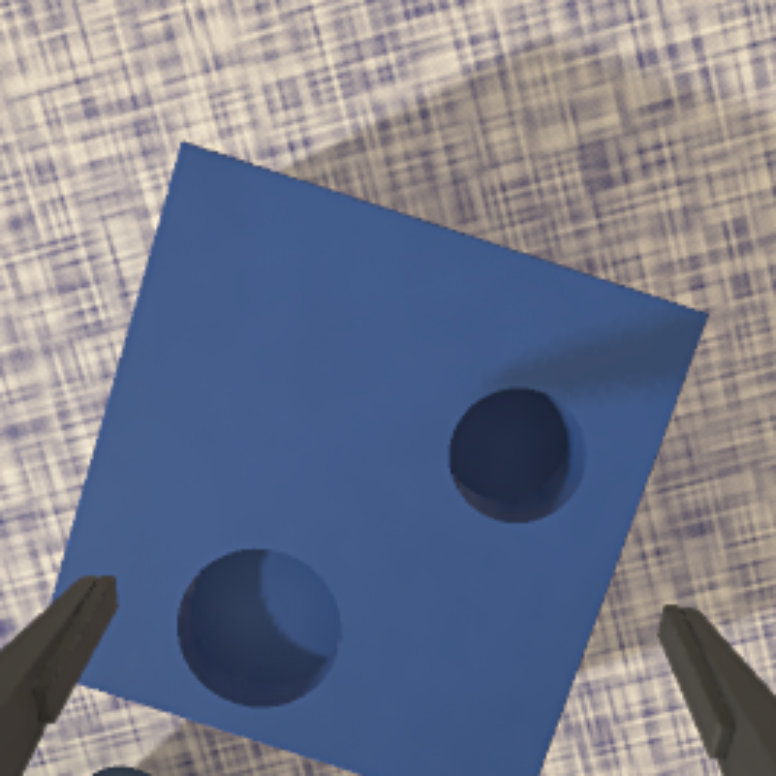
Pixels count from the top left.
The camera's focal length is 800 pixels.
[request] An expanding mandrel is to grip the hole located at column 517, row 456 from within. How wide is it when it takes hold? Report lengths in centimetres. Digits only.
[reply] 2.9
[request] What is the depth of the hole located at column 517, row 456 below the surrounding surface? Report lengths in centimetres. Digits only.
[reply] 2.2
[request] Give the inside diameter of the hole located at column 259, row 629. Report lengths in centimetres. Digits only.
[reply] 3.5
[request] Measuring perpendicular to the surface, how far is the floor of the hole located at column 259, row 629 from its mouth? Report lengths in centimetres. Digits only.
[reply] 1.2
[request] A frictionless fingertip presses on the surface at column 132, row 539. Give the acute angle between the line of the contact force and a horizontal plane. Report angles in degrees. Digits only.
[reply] 90
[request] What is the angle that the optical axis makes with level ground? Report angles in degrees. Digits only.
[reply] 85
